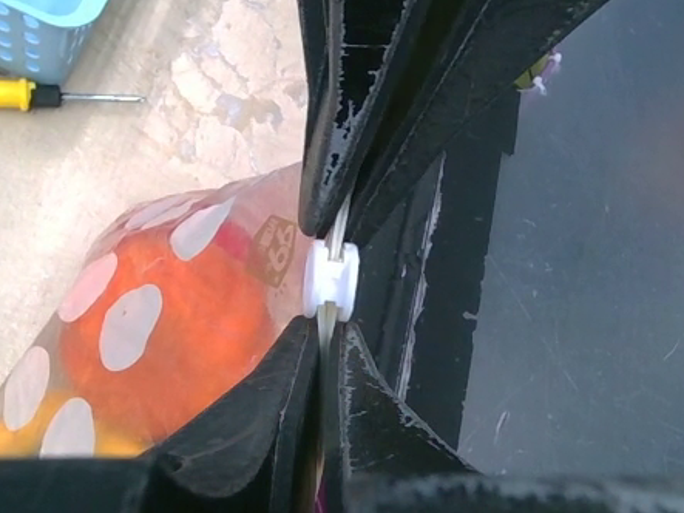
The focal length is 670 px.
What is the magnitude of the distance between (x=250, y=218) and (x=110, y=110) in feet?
0.836

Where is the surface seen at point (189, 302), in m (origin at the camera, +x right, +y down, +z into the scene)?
(-0.047, 0.014, 0.206)

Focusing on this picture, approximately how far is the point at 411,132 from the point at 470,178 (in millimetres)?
410

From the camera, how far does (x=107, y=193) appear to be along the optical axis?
400mm

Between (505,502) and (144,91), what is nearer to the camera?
(505,502)

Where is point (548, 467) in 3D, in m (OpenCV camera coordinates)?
(0.144, 0.147, 0.468)

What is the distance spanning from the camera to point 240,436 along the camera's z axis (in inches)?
3.32

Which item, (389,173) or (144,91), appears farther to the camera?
(144,91)

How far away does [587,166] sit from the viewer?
56.9 cm

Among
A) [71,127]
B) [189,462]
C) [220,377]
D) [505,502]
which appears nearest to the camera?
[505,502]

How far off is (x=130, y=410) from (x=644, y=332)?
1.505 feet

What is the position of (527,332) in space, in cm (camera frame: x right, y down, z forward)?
(13.7, 5.6, 49.1)

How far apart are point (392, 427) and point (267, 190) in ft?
0.410

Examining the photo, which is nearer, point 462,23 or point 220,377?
point 462,23

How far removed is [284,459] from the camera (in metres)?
0.081

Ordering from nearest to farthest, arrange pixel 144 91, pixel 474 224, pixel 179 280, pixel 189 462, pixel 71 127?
pixel 189 462 < pixel 179 280 < pixel 71 127 < pixel 144 91 < pixel 474 224

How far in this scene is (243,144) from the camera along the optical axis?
447 mm

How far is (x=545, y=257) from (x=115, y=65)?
0.343 m

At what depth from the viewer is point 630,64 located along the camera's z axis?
2.085ft

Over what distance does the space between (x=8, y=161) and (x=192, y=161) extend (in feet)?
0.346

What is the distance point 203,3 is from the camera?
1.521ft

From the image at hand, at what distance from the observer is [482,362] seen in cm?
46.9

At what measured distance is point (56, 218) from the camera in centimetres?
38.4
